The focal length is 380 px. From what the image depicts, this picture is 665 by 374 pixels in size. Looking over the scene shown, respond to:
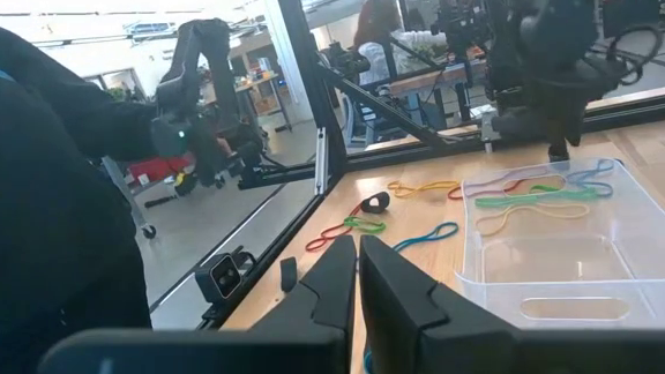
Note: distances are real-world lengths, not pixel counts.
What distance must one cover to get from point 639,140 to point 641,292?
38.8 centimetres

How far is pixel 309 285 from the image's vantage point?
7.0 centimetres

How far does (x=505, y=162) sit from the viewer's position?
627 mm

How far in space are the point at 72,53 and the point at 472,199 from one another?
15.554 feet

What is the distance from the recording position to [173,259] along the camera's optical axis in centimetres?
230.7

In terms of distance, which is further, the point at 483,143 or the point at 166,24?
the point at 166,24

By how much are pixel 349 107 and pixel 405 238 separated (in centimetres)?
41.7

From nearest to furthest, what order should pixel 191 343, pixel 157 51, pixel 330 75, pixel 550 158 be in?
pixel 191 343 < pixel 550 158 < pixel 330 75 < pixel 157 51

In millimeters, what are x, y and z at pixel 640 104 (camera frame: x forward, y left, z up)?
(644, -520, 139)

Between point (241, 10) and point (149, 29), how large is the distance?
1131 mm

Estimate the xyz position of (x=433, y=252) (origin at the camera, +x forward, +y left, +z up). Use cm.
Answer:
(44.0, -11.8, -7.7)

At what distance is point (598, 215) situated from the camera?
41.8cm

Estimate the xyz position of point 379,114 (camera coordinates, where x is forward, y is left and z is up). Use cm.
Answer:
(78.0, -9.6, 14.9)

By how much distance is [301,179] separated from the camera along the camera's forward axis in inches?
34.05

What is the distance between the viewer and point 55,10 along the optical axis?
3796 millimetres

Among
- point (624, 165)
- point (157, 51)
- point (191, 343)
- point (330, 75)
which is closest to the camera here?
point (191, 343)

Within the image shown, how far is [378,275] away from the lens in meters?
0.079

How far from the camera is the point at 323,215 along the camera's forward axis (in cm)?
64.0

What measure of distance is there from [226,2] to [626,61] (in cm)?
493.1

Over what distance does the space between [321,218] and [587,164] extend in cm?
40.1

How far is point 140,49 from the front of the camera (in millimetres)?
4195

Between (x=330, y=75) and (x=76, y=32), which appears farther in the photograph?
(x=76, y=32)

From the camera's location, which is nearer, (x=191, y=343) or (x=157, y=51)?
(x=191, y=343)
